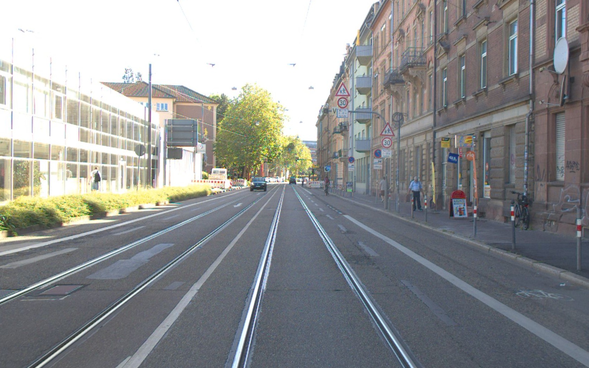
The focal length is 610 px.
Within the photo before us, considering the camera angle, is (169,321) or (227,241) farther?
(227,241)

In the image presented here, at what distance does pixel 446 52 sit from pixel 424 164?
709 cm

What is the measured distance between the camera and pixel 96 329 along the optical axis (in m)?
6.20

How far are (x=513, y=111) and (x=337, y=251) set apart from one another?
10959 mm

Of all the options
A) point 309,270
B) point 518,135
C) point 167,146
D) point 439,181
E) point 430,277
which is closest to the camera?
point 430,277

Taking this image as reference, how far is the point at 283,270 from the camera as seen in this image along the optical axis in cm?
1045

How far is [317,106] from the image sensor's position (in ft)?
124

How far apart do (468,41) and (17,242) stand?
19.8 metres

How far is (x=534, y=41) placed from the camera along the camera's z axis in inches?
758

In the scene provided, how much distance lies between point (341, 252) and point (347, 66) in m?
64.5

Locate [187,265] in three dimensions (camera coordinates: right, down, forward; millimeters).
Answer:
(-1837, 1332, 10673)

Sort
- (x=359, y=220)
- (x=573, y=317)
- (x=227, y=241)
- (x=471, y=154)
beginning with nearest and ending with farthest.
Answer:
(x=573, y=317) → (x=227, y=241) → (x=359, y=220) → (x=471, y=154)

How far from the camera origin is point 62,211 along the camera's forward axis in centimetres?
1991

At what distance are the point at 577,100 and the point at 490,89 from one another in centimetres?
722

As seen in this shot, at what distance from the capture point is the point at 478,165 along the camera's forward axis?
24.9 m

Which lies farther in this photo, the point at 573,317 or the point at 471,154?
the point at 471,154

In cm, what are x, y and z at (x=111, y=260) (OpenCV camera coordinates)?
(-333, 132, 1127)

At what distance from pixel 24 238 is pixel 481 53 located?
18.4 meters

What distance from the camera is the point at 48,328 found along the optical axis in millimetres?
6115

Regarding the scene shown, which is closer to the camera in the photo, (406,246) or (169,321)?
(169,321)

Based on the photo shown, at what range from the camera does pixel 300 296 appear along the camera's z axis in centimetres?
813

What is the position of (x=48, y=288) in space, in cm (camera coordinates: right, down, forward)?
(-334, 135, 845)

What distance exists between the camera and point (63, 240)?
14.7 m
